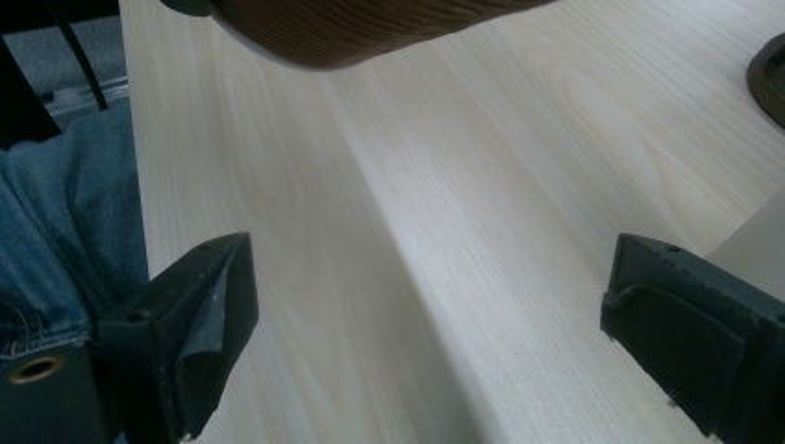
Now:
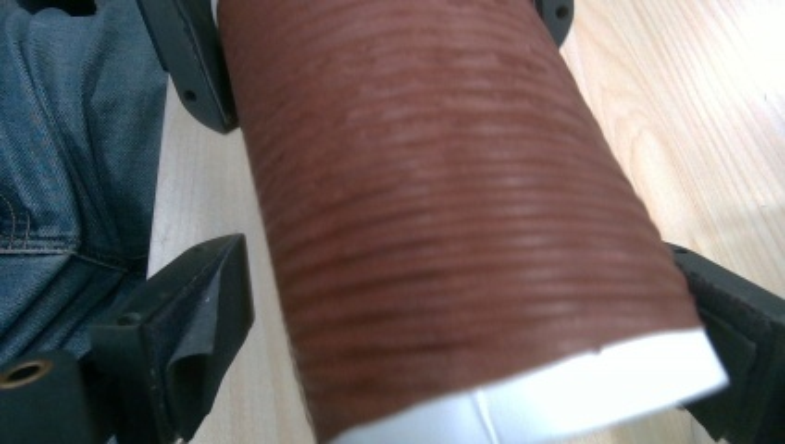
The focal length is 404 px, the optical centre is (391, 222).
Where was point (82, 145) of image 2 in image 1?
[75, 243]
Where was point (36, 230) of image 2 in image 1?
[48, 327]
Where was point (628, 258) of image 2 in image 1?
moved
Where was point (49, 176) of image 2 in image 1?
[50, 277]
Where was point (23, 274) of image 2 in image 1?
hidden
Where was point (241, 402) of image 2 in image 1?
[268, 405]
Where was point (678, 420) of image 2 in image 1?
hidden
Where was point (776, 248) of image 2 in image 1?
[724, 128]
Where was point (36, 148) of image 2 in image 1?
[33, 256]
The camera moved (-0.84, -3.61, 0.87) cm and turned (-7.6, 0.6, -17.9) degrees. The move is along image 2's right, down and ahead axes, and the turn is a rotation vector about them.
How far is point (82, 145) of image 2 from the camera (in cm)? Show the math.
Match in image 1: (75, 243)
Lens distortion: small
Corrected for the turn = (75, 243) rotated by (7.6, -0.6, 17.9) degrees = (80, 88)
Shift in y = 88 - 145 = -57 px
Pixels from centre = 88 - 222 = -134 px
Depth = (focal length * move down - pixels from centre * move ahead) / shift = (404 * (-3.61) - (-134) * 0.87) / (-57) = (-1458.44 - (-116.58)) / (-57) = -1341.86 / (-57) = 23.5 cm
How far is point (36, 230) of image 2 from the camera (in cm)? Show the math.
Match in image 1: (48, 327)
Lens distortion: small
Corrected for the turn = (48, 327) rotated by (7.6, -0.6, 17.9) degrees = (36, 163)
Shift in y = 163 - 230 = -67 px
Pixels from centre = 163 - 222 = -59 px
Depth = (focal length * move down - pixels from centre * move ahead) / shift = (404 * (-3.61) - (-59) * 0.87) / (-67) = (-1458.44 - (-51.33)) / (-67) = -1407.11 / (-67) = 21.0 cm
